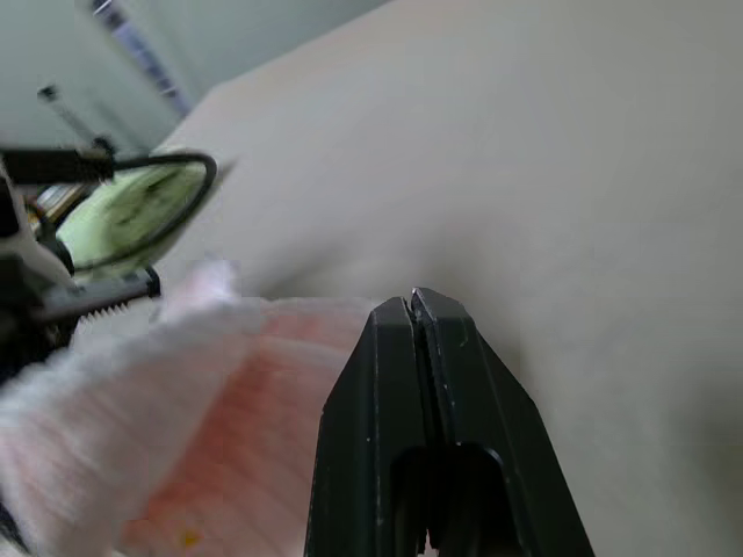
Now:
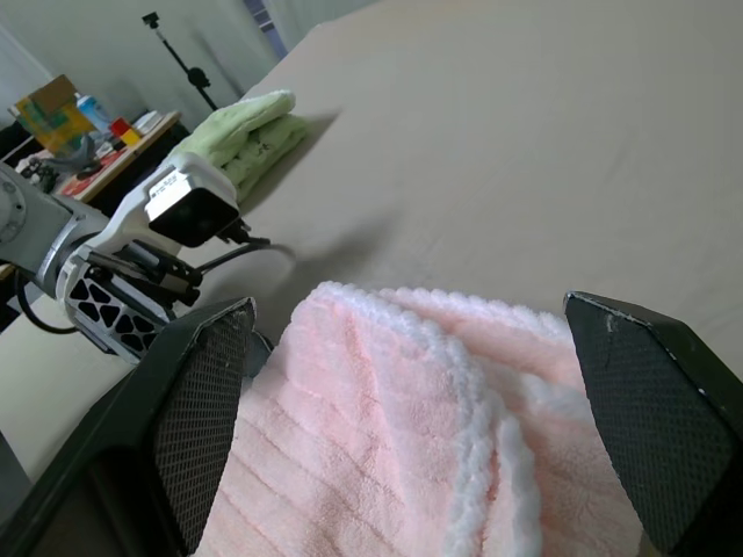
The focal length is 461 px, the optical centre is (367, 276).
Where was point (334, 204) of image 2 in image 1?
[231, 245]
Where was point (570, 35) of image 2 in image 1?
[425, 75]
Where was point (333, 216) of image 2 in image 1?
[230, 256]
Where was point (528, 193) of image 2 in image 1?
[395, 210]
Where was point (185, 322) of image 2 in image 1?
on the gripper
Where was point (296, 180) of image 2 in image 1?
[196, 228]
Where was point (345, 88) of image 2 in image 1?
[240, 140]
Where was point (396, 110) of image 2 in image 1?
[285, 154]
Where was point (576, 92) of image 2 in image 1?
[430, 121]
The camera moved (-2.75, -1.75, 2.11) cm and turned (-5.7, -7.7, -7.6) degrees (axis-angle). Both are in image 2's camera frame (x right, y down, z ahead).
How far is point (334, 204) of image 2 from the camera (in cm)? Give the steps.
Match in image 1: (231, 245)
Lens distortion: small
Without the rotation = (231, 245) rotated by (5.7, 7.7, 7.6) degrees = (303, 187)
Parallax in x = 303 − 334 = -31 px
Pixels from centre = 303 − 367 = -64 px
Depth = (focal length × move right − pixels from centre × move ahead) ÷ parallax = (461 × (-2.75) − (-64) × 2.11) ÷ (-31) = (-1267.75 − (-135.04)) ÷ (-31) = -1132.71 ÷ (-31) = 36.5 cm
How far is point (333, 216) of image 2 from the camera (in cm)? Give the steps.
Match in image 1: (230, 256)
Lens distortion: small
Without the rotation = (230, 256) rotated by (5.7, 7.7, 7.6) degrees = (301, 197)
Parallax in x = 301 − 333 = -32 px
Pixels from centre = 301 − 367 = -66 px
Depth = (focal length × move right − pixels from centre × move ahead) ÷ parallax = (461 × (-2.75) − (-66) × 2.11) ÷ (-32) = (-1267.75 − (-139.26)) ÷ (-32) = -1128.49 ÷ (-32) = 35.3 cm
